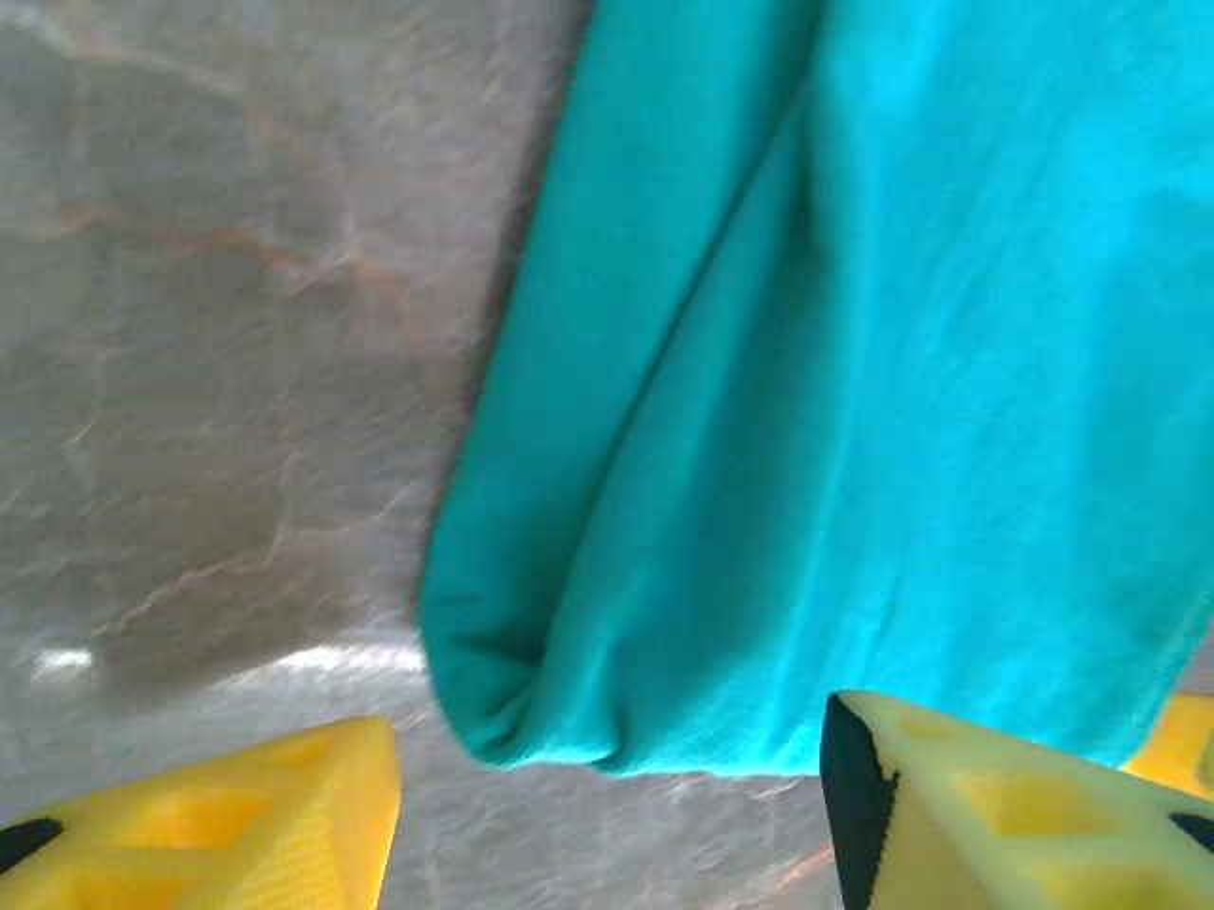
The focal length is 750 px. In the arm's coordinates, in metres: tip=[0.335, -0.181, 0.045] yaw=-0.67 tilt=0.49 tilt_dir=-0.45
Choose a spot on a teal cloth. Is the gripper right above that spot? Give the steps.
Teal cloth: pixel (845, 412)
Going straight down, the gripper lands at: (568, 682)
Error right in the picture ≈ 0.044 m
Error up in the picture ≈ 0.033 m
Picture right, in the arm's axes = (cos(yaw), sin(yaw)) = (cos(-0.67), sin(-0.67)) = (0.784, -0.621)
Picture up, in the arm's axes = (-sin(yaw), cos(yaw)) = (0.621, 0.784)
Move = error right · picture right + error up · picture up = 0.044 · (0.784, -0.621) + 0.033 · (0.621, 0.784) = (0.055, -0.001) m
Goal = tip + move = (0.335, -0.181) + (0.055, -0.001) = (0.390, -0.182) m
Length of the move = √(0.055² + (-0.001)²) = 0.055 m
Lined up (within 0.02 m)? 0.055 ≥ 0.02, so no
